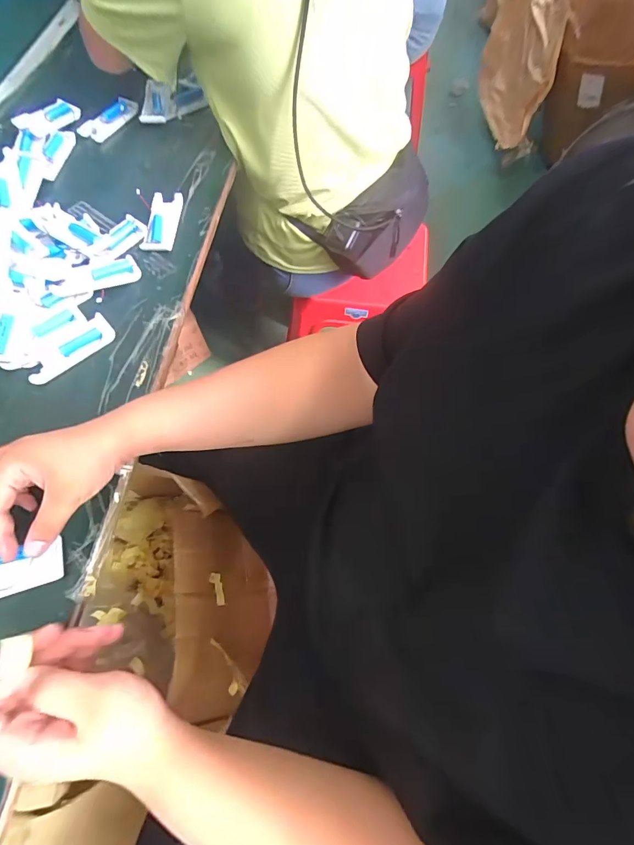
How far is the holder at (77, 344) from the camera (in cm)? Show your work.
Opposite edges: (28, 377), (110, 324)
Physical size ~ 11.3 cm
Size in the image = sqrt((110 - 28)**2 + (377 - 324)**2) = 98 px
Focal length ~ 400 px
Distance from the camera = focal length * physical size / size in the image = 400 * 11.3 / 98 = 46.1 cm
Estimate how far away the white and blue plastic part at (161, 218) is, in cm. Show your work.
Opposite edges: (176, 192), (160, 251)
Physical size ~ 8.3 cm
Size in the image = sqrt((176 - 160)**2 + (251 - 192)**2) = 61 px
Distance from the camera = focal length * physical size / size in the image = 400 * 8.3 / 61 = 54.4 cm
